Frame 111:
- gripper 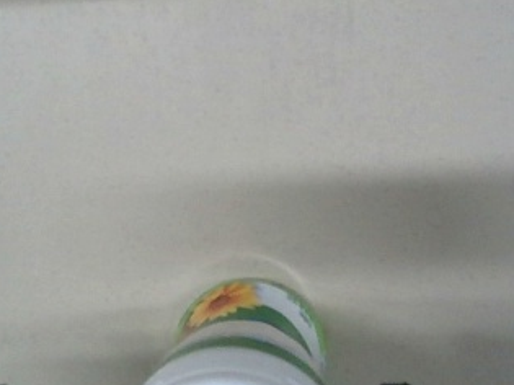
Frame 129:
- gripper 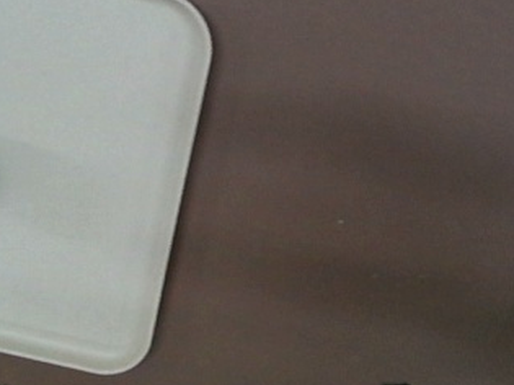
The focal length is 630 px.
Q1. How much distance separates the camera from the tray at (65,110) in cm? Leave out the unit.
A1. 39.5

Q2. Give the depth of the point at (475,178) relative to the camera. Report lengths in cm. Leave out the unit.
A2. 40.9

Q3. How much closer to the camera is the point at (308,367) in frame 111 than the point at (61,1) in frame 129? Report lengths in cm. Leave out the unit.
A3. 21.9

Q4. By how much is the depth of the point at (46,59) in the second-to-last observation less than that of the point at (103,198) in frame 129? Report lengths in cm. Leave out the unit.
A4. 20.6

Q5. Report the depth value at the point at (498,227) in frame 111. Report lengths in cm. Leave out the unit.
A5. 21.0

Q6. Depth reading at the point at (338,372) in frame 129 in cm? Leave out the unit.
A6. 45.7

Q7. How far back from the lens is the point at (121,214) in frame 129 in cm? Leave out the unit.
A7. 41.7

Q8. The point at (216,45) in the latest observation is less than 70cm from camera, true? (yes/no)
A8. Yes.

